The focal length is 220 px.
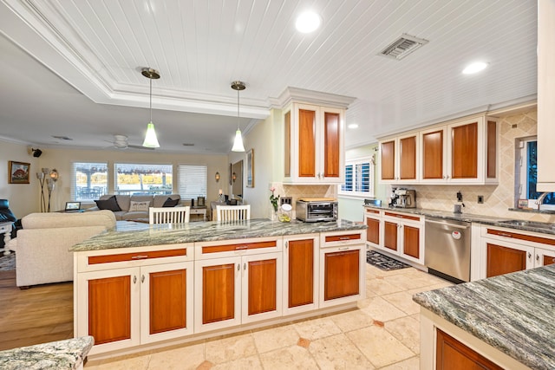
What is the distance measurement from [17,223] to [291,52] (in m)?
6.46

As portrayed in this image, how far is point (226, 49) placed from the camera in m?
1.89

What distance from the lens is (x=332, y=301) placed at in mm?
2344

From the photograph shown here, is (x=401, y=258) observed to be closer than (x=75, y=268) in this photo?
No

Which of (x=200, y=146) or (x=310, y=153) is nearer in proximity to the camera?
(x=310, y=153)

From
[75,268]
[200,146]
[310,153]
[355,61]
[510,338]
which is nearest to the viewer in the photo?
[510,338]

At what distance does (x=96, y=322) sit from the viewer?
5.58 feet

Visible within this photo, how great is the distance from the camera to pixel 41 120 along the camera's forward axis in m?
3.95

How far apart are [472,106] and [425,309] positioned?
10.8 ft

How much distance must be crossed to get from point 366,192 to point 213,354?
5136mm

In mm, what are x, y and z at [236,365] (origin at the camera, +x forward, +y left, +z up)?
(1717, 316, -1382)

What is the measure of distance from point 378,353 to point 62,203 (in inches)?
345

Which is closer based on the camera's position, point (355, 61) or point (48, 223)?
point (355, 61)

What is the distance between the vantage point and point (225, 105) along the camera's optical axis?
9.64 feet

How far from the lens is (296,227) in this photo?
2377 millimetres

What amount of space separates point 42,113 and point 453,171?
645 centimetres

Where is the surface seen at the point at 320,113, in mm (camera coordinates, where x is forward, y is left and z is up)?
(2783, -533, 894)

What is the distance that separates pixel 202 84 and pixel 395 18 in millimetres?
1935

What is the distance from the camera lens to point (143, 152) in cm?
732

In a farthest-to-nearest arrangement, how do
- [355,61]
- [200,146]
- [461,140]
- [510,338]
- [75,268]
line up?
[200,146] > [461,140] > [355,61] > [75,268] > [510,338]

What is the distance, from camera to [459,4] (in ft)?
4.60

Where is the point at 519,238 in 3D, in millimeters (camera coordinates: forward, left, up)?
(2463, -2655, -591)

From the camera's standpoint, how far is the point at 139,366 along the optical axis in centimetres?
170
